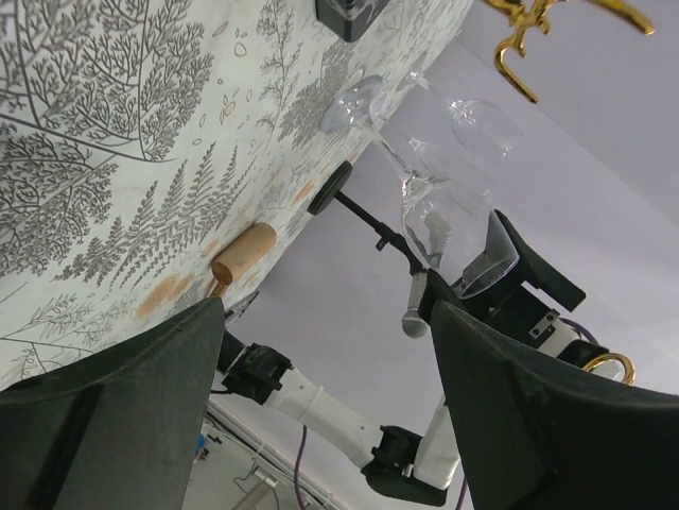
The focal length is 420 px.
[request] Can you tell me which is farther away, pixel (77, 336) or pixel (47, 145)?
[reply] pixel (77, 336)
